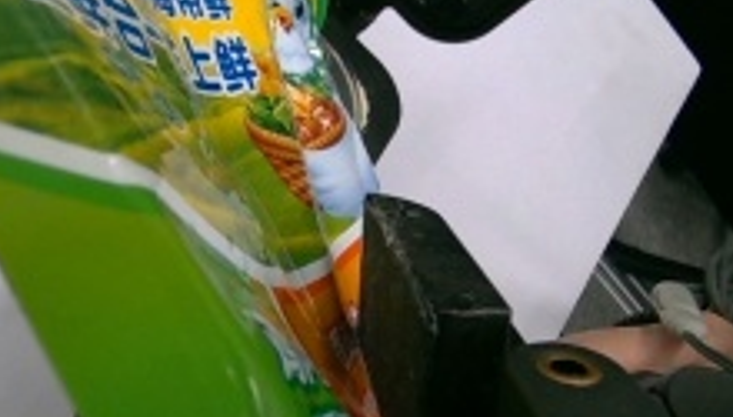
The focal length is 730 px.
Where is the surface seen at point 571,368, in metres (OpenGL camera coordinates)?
(0.021, -0.017, -0.081)

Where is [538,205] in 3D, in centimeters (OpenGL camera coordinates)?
(8.2, 0.1, -37.8)

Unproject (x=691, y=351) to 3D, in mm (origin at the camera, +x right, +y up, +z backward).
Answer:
(74, -34, -181)

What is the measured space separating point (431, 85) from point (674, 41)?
220mm

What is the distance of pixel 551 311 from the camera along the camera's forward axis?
36.1cm

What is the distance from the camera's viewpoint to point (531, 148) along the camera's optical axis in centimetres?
39.0

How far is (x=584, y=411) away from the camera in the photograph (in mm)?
72

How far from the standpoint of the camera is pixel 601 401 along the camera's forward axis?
0.241ft

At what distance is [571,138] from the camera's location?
412mm

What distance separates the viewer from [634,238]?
4.770 feet

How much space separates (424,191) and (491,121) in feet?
0.215

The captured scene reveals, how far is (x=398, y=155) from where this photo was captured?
0.334 meters

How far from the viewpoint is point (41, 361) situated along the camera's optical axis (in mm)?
211

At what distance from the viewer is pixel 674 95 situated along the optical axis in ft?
1.584
